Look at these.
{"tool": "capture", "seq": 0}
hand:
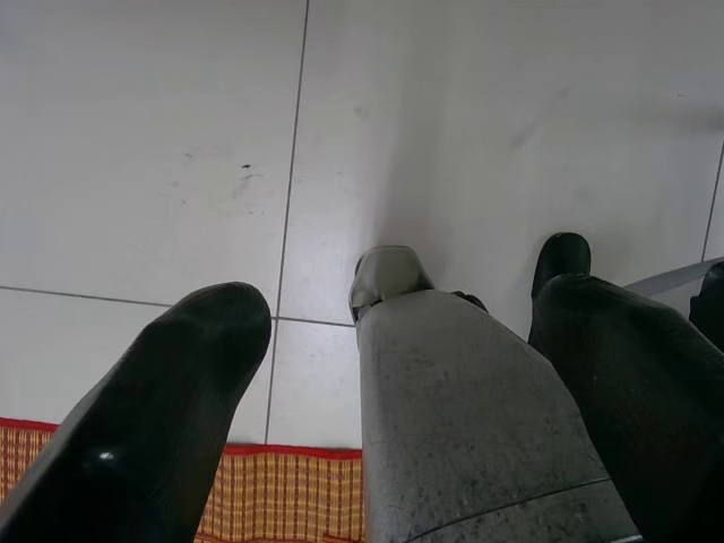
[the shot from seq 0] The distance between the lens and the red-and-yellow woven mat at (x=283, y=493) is 67.5 cm.
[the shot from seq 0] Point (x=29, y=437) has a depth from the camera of 66.8 cm.
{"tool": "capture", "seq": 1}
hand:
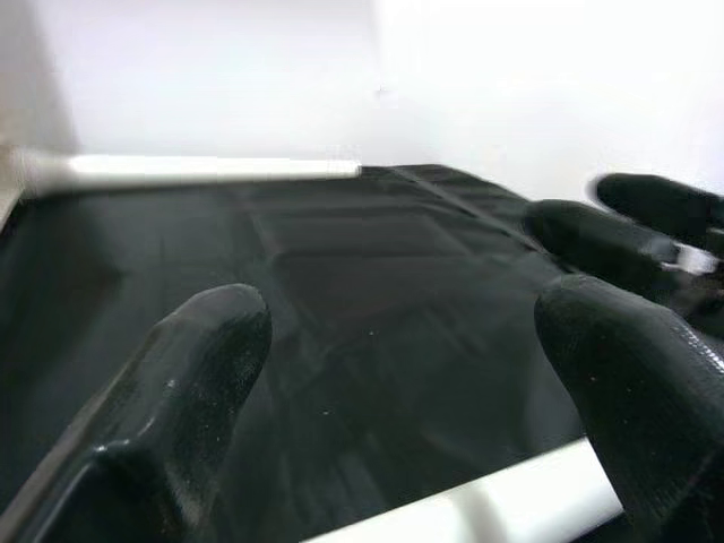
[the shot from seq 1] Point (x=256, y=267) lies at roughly 35.5 cm from the camera.
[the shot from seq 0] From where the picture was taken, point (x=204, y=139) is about 61.5 cm away.
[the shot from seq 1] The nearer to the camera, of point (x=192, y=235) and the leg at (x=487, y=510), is the leg at (x=487, y=510).
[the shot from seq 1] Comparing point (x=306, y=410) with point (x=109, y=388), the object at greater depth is point (x=306, y=410).
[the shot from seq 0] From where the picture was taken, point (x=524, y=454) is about 10.0 cm away.
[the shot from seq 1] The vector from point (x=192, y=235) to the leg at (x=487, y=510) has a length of 31.9 cm.
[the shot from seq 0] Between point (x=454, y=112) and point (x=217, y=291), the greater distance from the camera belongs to point (x=454, y=112).
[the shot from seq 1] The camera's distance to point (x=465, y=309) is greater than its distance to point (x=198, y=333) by 25.3 cm.
